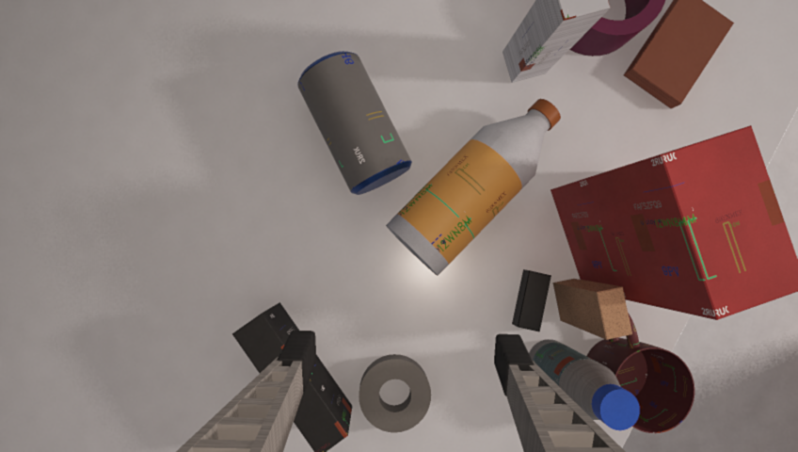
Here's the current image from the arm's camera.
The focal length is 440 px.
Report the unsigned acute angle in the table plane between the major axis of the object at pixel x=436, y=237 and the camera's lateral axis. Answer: 46 degrees
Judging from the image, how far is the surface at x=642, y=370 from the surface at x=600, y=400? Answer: 17.2 centimetres
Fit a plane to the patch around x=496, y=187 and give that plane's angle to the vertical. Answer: 67 degrees
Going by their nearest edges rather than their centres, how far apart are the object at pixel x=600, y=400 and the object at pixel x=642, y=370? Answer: 1.0 centimetres
